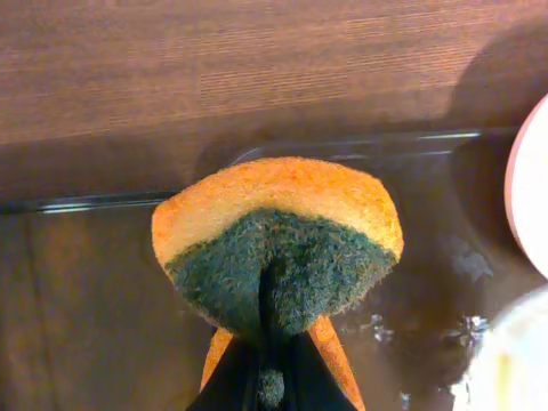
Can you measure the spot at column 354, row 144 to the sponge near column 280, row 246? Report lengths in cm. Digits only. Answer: 23.1
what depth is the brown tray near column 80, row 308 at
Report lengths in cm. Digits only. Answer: 27.2
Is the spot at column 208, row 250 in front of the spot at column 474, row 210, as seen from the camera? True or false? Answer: true
